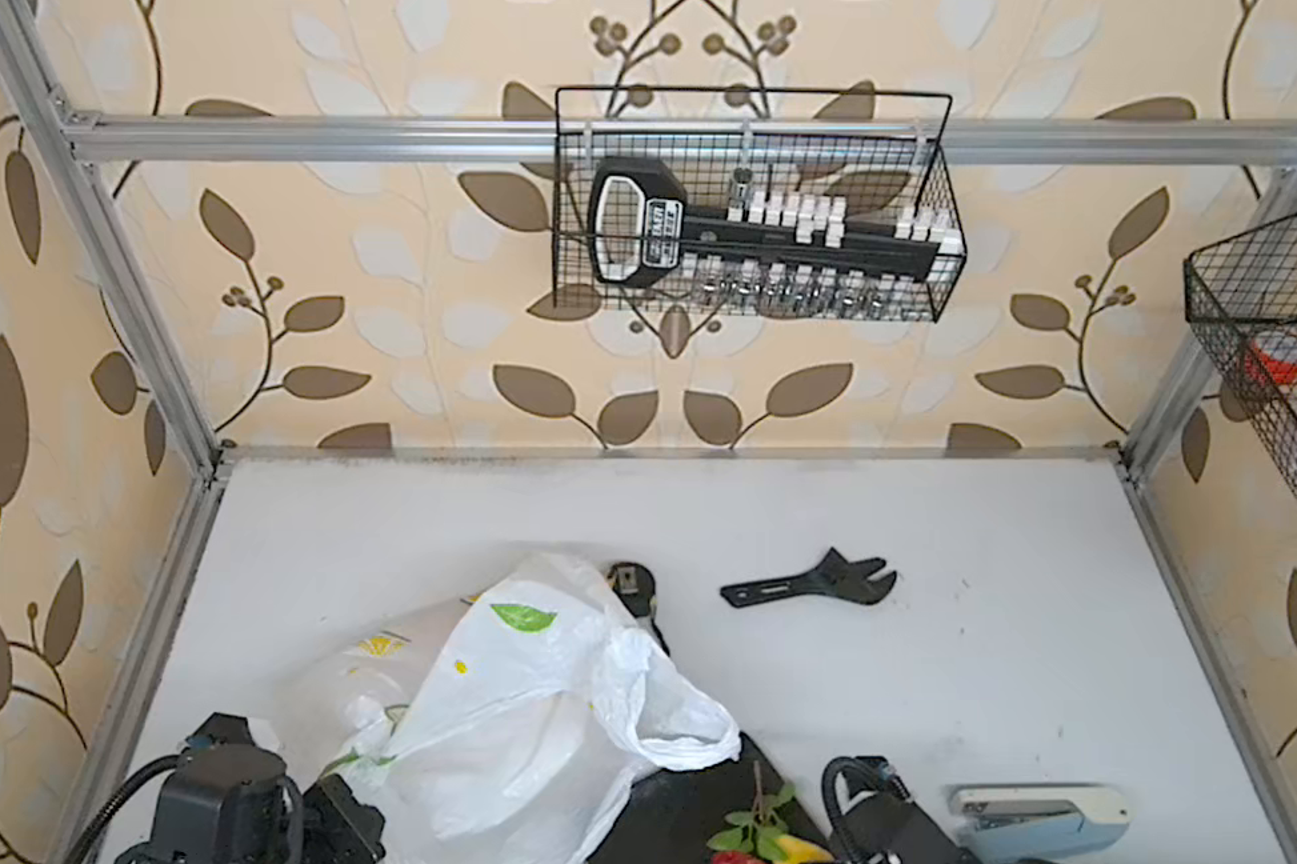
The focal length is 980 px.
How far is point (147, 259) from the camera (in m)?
1.065
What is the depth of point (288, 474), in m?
1.227
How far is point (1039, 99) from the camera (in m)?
0.919
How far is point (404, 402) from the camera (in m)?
1.207
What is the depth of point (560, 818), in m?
0.891
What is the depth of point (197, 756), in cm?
52.7
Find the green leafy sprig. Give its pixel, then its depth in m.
(760, 828), 0.858 m
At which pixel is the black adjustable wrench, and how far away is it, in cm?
(864, 582), 109.5 cm
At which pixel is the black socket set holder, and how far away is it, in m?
(644, 223), 0.855 m
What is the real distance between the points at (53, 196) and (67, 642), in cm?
44.2
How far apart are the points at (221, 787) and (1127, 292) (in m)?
1.049
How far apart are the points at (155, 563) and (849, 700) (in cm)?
84.0
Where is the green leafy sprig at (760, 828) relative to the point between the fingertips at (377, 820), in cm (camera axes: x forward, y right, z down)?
13.3, 30.3, 4.3
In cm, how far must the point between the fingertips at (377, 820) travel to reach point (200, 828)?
23.1
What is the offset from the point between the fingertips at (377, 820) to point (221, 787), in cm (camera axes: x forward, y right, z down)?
-22.2, -2.7, -7.7
